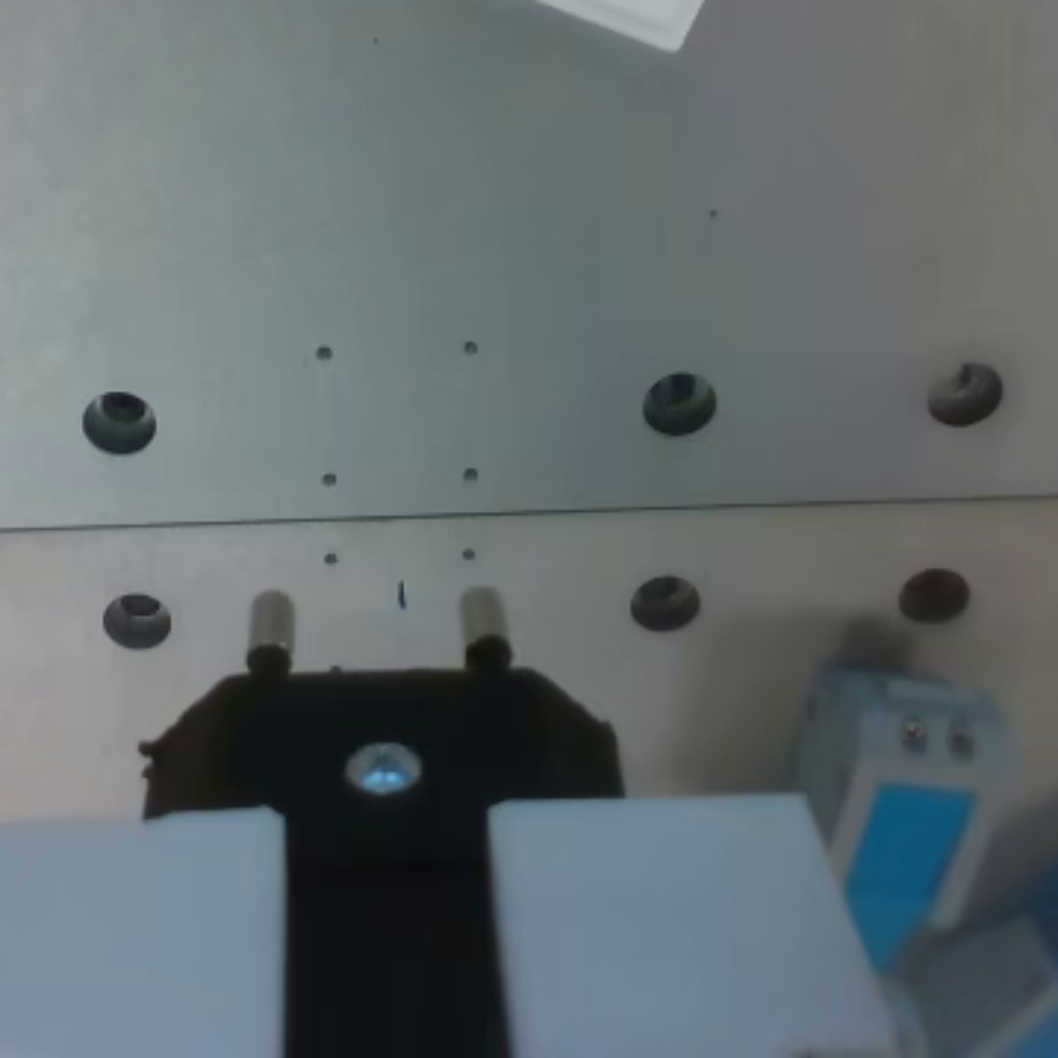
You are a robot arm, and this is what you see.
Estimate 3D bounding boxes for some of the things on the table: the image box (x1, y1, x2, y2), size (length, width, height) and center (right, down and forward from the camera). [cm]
gray and blue block: [796, 669, 1014, 970], [7.8, 4.3, 4.1], [9.1, 6.8, 49.6] cm

